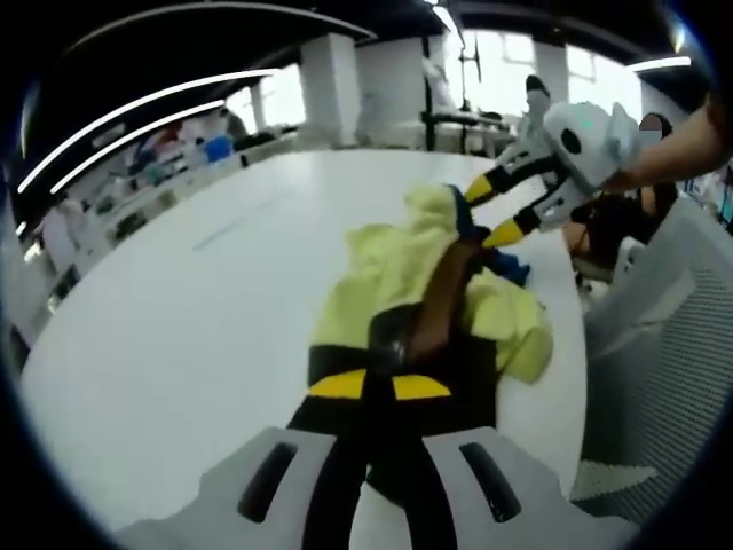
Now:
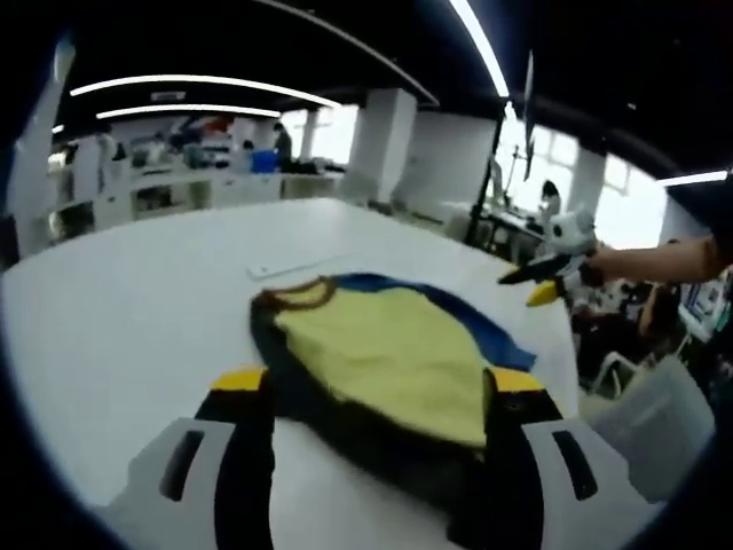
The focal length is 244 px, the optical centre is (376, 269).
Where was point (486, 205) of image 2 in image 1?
[435, 107]
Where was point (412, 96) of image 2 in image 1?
[346, 36]
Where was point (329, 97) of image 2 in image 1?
[265, 67]
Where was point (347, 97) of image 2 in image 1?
[283, 60]
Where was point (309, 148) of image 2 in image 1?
[263, 120]
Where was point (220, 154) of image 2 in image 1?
[179, 161]
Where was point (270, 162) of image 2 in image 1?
[226, 147]
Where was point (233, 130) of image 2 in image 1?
[183, 134]
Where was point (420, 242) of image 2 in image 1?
[368, 159]
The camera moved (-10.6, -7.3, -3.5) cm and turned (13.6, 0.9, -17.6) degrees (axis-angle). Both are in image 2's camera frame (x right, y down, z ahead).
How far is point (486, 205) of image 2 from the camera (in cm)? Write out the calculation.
Match in image 1: (435, 107)
Lens distortion: too large to triangulate
Depth ≈ 101.0 cm
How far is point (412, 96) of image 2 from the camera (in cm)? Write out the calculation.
Match in image 1: (346, 36)
Lens distortion: too large to triangulate
Depth ≈ 390.3 cm
